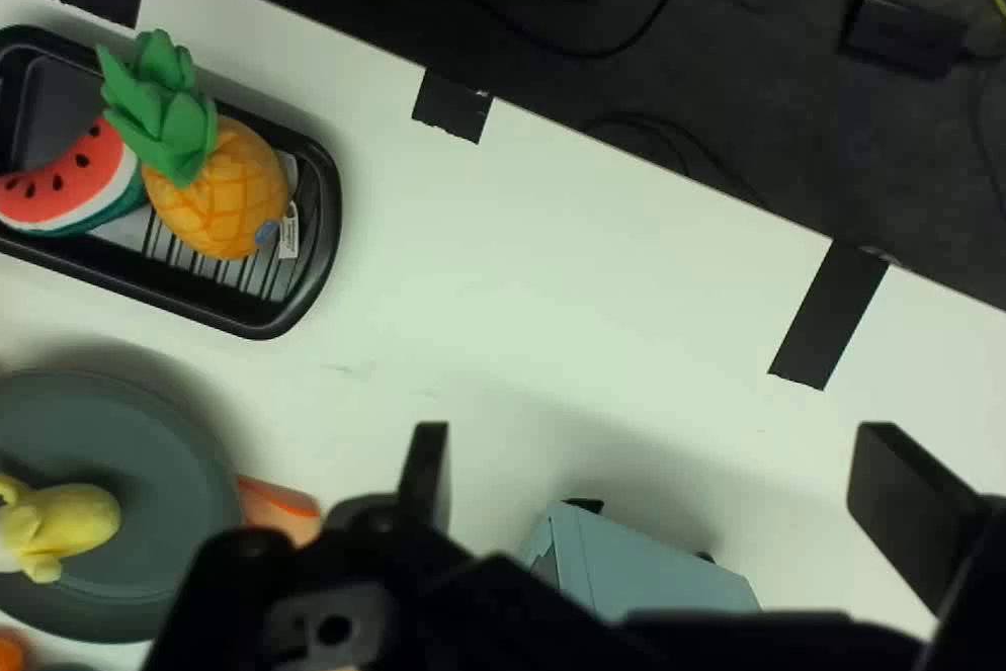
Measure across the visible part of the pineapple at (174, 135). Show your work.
Actual size ≈ 14.0 cm
Opposite edges: (98, 47), (262, 238)
Apparent size = √((262 - 98)² + (238 - 47)²) = 252 px
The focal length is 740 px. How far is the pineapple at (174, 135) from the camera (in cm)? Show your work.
Distance = focal length × actual size / apparent size = 740 × 14.0 / 252 = 41.1 cm
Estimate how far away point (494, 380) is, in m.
0.585
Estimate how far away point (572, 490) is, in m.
0.621
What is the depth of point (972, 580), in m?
0.094
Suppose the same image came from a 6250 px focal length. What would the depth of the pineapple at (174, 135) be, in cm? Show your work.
Distance = focal length × actual size / apparent size = 6250 × 14.0 / 252 = 347.2 cm
